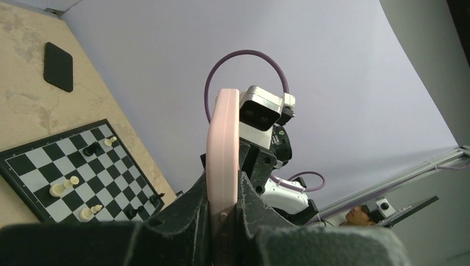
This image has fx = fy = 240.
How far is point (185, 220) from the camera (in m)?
0.074
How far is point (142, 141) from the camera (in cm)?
86.8
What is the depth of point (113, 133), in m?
0.697
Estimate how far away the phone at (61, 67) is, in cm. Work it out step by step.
Physical size ≈ 7.9 cm
Edge pixels: (44, 67), (72, 67)
Size in pixels = 72 - 44 = 28 px
Depth = focal length · physical size / size in pixels = 240 · 7.9 / 28 = 67.7 cm
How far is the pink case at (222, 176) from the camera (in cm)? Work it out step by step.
Physical size ≈ 1.2 cm
Edge pixels: (206, 176), (237, 177)
Size in pixels = √((237 - 206)² + (177 - 176)²) = 31 px
Depth = focal length · physical size / size in pixels = 240 · 1.2 / 31 = 9.3 cm
